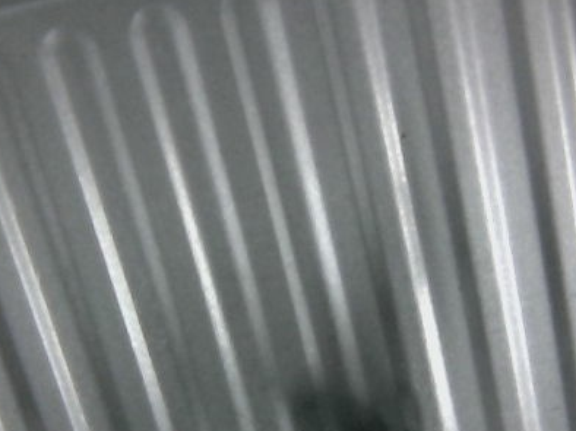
depth at pixel (203, 132): 15.6 cm
pixel (287, 85)–pixel (174, 250) distance: 4.6 cm
pixel (195, 246) depth (from camera): 16.1 cm
